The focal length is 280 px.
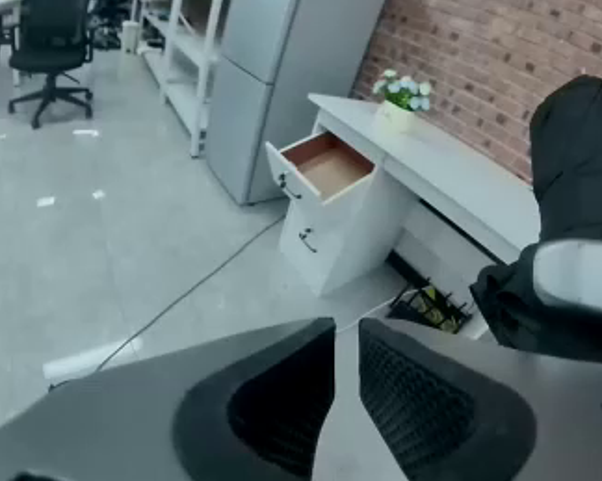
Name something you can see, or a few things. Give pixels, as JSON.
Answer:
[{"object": "umbrella", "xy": [593, 156]}]

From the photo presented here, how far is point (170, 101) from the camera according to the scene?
213.7 cm

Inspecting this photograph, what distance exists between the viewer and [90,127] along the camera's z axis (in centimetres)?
162.6

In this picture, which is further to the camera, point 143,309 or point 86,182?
point 86,182

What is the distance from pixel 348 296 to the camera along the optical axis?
1249 millimetres

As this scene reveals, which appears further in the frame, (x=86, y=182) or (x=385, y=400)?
(x=86, y=182)

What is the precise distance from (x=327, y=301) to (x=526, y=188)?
0.920 metres

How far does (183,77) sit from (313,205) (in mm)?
2100

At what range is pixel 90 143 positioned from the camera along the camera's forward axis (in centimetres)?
151.2

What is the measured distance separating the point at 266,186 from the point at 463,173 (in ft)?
3.287

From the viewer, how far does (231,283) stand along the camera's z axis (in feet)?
3.753

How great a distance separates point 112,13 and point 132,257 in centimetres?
451.4

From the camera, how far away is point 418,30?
1.001 metres

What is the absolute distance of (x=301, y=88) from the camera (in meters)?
1.150

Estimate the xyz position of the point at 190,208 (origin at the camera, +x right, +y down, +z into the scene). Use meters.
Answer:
(-0.553, -0.145, 1.377)

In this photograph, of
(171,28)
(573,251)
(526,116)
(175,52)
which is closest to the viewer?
(573,251)

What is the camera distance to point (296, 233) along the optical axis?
1.202 metres

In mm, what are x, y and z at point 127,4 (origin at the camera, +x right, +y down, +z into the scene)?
(-2934, -3511, 3173)
